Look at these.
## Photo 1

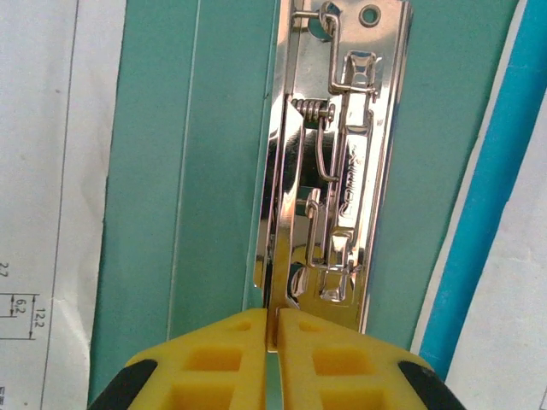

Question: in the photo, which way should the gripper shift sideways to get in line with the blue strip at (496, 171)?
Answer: right

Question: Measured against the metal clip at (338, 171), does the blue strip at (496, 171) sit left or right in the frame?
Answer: right

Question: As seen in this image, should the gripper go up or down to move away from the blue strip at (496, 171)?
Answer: down

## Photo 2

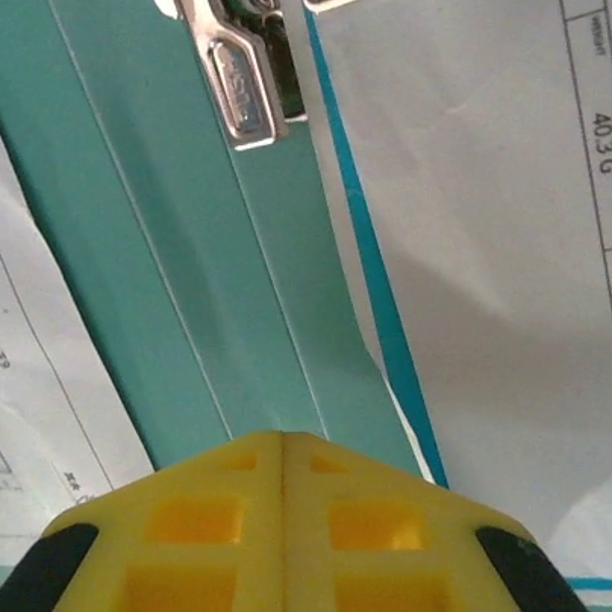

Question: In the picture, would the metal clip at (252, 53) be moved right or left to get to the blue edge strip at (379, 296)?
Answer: right

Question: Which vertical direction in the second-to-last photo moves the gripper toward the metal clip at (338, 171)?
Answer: up

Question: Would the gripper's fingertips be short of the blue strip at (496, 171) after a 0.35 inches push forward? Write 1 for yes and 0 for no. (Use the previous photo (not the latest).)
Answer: 1

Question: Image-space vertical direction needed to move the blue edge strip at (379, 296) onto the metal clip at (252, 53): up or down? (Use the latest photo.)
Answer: up

